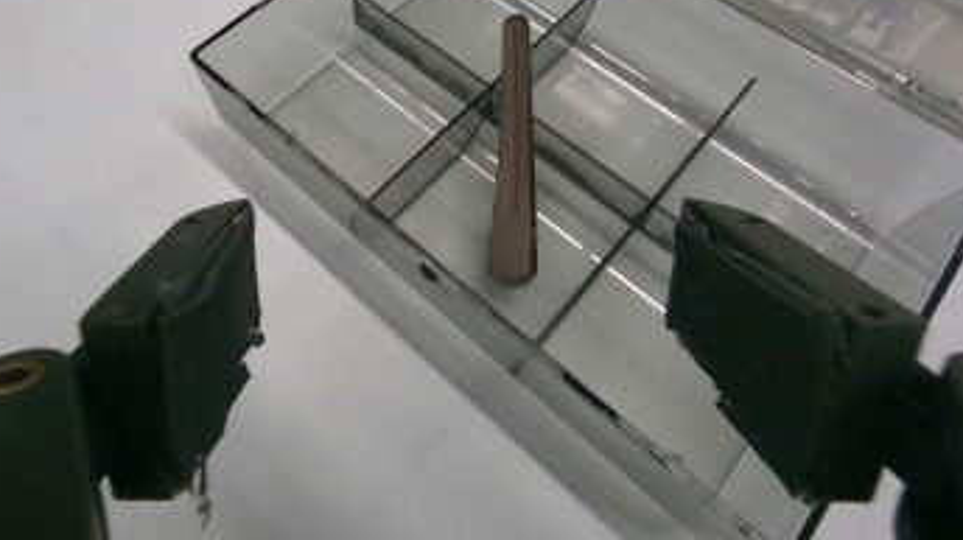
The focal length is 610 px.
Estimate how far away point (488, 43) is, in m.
0.226
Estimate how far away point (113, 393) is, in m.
0.068
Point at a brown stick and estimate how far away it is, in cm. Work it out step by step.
Pixel: (516, 211)
Edge pixels: (512, 18), (512, 283)
Size in pixels = 283 - 18 = 265 px
Actual size: about 8.2 cm
Distance from the camera = focal length * actual size / size in pixels = 610 * 8.2 / 265 = 18.9 cm
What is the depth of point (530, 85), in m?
0.188
